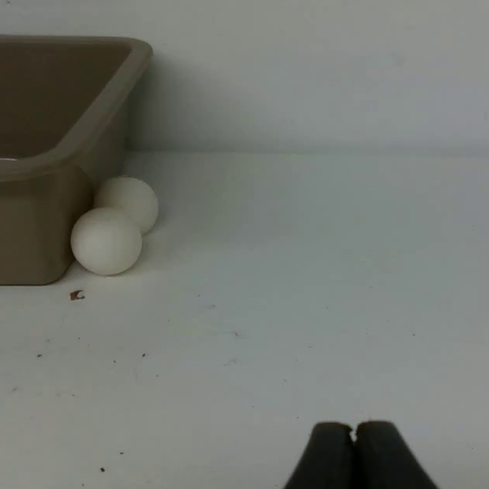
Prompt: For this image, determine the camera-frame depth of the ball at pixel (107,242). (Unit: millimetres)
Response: 413 millimetres, roughly.

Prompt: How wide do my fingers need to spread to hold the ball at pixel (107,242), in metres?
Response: roughly 0.040 metres

